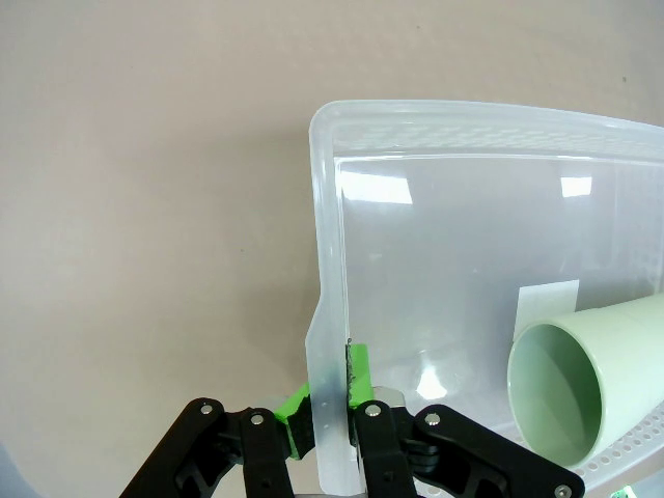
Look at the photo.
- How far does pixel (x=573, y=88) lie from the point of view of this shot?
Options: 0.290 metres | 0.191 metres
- 0.191 metres
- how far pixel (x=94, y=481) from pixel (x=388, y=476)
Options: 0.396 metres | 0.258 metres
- 0.396 metres
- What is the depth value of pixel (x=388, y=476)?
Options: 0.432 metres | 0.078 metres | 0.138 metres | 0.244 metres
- 0.078 metres
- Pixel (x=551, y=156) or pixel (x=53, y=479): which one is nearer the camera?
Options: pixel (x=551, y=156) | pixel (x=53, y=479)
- pixel (x=551, y=156)
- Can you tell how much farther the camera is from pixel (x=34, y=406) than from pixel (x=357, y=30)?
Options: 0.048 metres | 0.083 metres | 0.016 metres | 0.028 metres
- 0.083 metres
